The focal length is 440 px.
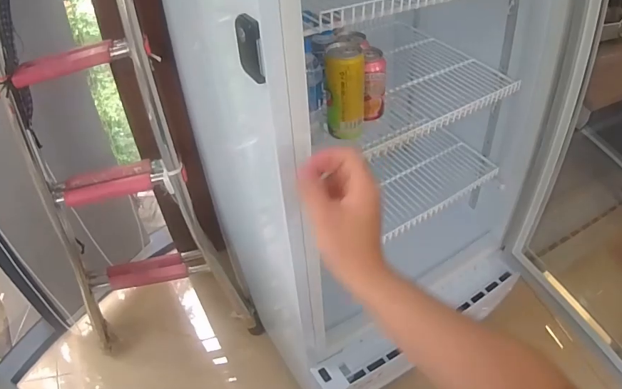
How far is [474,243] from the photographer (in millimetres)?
1062

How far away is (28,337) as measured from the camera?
1229 millimetres

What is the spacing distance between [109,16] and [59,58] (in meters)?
0.132

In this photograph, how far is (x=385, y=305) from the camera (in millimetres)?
415

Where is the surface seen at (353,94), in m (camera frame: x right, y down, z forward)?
(0.062, -0.145, 0.624)

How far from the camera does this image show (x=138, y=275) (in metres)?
1.116

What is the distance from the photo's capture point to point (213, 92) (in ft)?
2.872

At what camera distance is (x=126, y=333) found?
127.0cm

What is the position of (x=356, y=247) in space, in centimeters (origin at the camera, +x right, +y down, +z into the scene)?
(4.3, 5.1, 41.6)

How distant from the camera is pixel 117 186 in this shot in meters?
0.947

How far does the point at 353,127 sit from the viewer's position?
0.669 meters

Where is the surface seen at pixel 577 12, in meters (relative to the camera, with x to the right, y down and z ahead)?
(0.468, -0.306, 0.611)

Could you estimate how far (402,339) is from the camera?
41.8 cm
